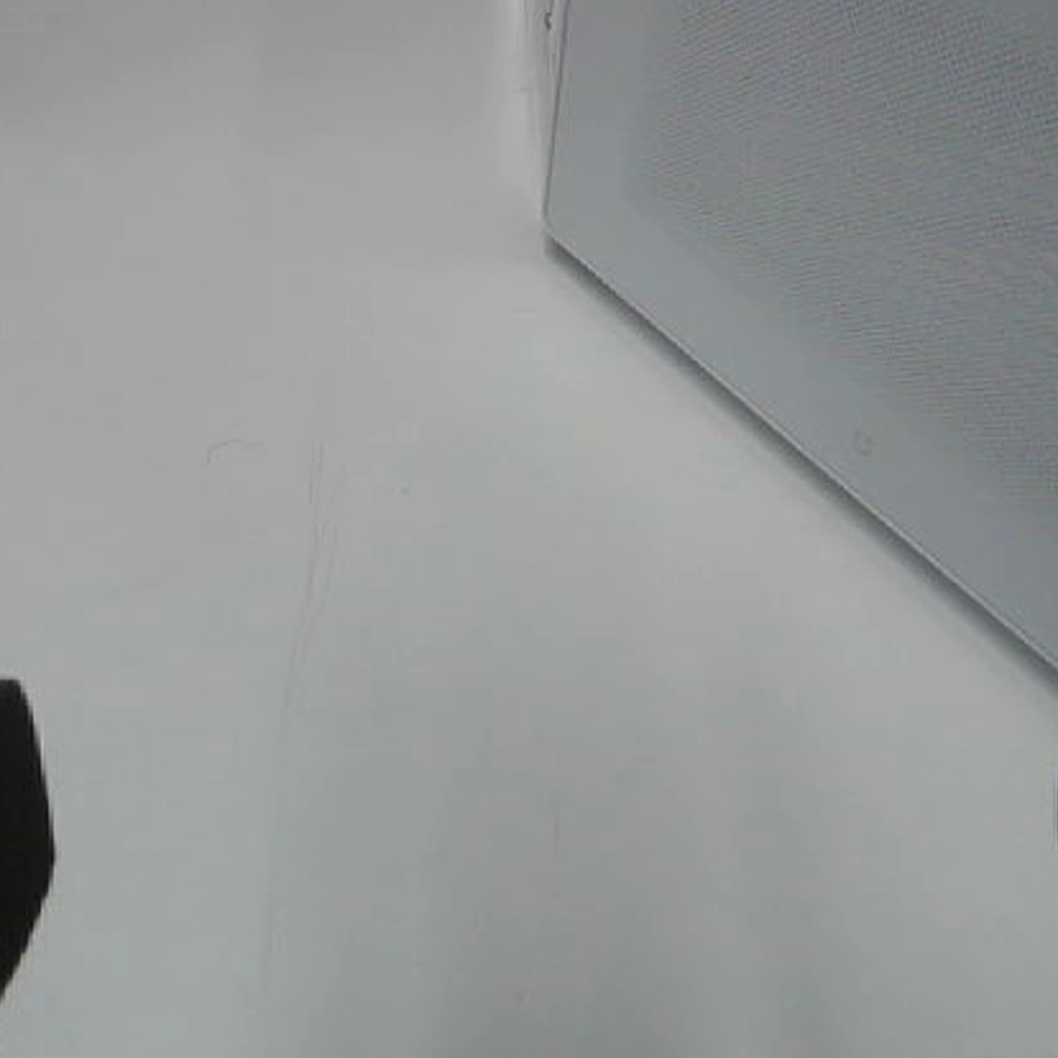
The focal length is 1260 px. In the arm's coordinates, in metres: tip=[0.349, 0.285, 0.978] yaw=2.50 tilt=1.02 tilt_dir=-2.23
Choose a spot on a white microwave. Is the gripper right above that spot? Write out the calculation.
White microwave: pixel (1003, 182)
Spot straight below the gripper: below the image
Offset right in the image ≈ 0.130 m
Offset up in the image ≈ 0.231 m
Image right, in the arm's axes = (cos(yaw), sin(yaw)) = (cos(2.50), sin(2.50)) = (-0.801, 0.598)
Image up, in the arm's axes = (-sin(yaw), cos(yaw)) = (-0.598, -0.801)
Move = offset right · image right + offset up · image up = 0.130 · (-0.801, 0.598) + 0.231 · (-0.598, -0.801) = (-0.242, -0.107) m
Target = tip + move = (0.349, 0.285) + (-0.242, -0.107) = (0.107, 0.178) m
Length of the move = √((-0.242)² + (-0.107)²) = 0.265 m
Lined up (within 0.02 m)? 0.265 ≥ 0.02, so no
